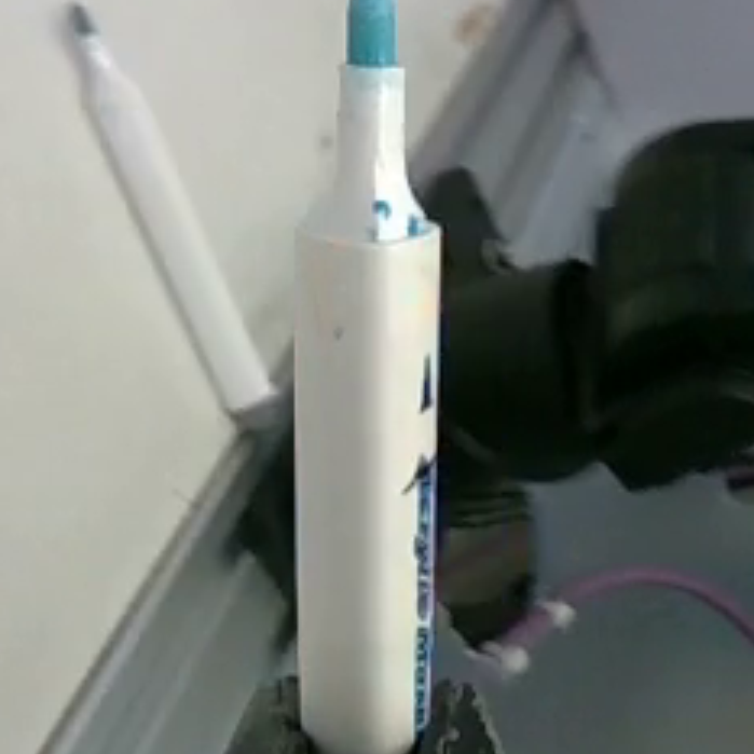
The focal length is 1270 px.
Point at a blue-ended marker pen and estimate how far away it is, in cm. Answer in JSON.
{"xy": [367, 289], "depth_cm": 10.3}
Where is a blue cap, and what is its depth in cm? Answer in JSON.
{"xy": [373, 17], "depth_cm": 10.1}
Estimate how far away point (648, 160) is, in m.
0.35
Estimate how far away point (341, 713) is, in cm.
11.6
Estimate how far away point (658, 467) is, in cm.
34.6
